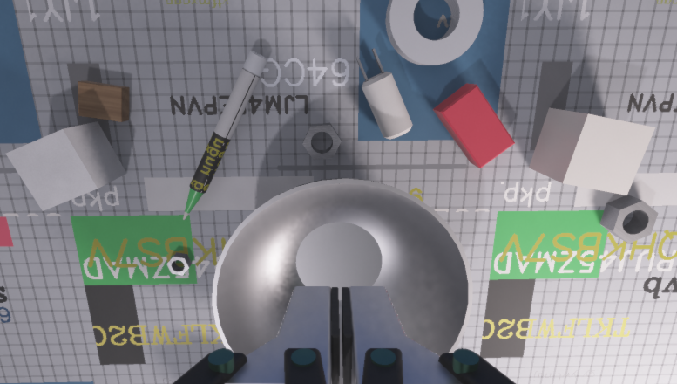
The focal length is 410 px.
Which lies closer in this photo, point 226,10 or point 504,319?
point 226,10

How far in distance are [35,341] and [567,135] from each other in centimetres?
47.7

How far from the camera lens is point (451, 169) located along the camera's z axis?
0.334m

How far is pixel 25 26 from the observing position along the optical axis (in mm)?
291

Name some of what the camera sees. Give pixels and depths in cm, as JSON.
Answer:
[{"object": "bowl", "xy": [340, 256], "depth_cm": 34.7}, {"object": "charger", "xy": [386, 102], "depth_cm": 29.2}, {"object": "marker", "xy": [225, 127], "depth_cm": 30.3}, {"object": "nut", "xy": [321, 153], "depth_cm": 31.3}, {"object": "block", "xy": [474, 125], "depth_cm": 30.0}]

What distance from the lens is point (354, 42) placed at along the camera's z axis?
0.995ft

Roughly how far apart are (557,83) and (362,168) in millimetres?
162

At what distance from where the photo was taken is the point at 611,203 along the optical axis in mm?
344

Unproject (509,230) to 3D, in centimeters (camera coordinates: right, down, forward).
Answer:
(14.5, 3.3, 35.1)

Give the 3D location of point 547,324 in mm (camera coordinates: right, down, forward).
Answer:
(193, 122, 379)

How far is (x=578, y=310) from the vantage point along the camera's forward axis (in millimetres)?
376

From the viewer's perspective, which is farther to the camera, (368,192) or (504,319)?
(504,319)

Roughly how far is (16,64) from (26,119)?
0.040 metres

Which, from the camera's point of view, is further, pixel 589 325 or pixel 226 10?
pixel 589 325

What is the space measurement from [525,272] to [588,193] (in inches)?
3.32

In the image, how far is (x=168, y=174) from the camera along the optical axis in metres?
0.325

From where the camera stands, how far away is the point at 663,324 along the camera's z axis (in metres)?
0.384

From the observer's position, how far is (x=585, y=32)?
0.309 m
